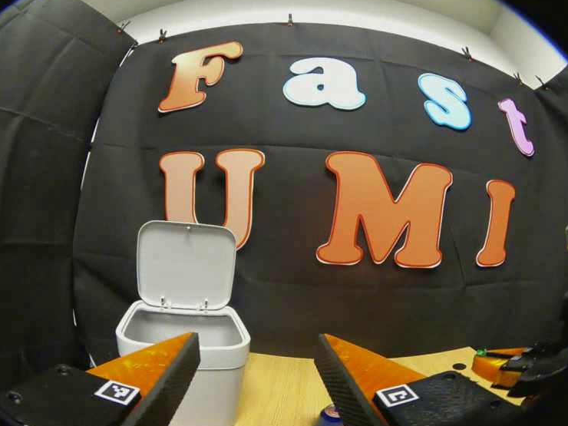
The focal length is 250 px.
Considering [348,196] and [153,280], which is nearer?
[153,280]

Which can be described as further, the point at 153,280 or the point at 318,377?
the point at 318,377

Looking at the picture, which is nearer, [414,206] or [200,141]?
[414,206]

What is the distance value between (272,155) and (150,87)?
0.655m

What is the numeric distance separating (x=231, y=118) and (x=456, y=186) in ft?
2.394

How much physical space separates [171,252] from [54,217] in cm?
50.6

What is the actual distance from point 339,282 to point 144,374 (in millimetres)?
632

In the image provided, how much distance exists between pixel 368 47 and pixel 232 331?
1.093 m

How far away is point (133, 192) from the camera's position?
714mm

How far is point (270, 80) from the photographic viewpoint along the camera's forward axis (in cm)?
71.7

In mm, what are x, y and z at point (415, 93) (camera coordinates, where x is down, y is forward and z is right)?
(-443, 634, 443)

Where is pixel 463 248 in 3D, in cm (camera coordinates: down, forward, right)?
(11.0, 57.6, 53.5)

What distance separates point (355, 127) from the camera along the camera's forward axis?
2.148ft

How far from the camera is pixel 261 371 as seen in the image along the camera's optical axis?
0.615 m

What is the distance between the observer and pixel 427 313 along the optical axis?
625 millimetres

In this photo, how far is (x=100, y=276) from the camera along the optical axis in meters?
0.649

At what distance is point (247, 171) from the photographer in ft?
2.159

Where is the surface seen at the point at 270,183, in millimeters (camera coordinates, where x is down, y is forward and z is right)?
(-91, 667, -36)

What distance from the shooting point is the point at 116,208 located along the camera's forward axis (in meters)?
0.684

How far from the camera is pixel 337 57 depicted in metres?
0.686

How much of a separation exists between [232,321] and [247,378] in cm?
30.7
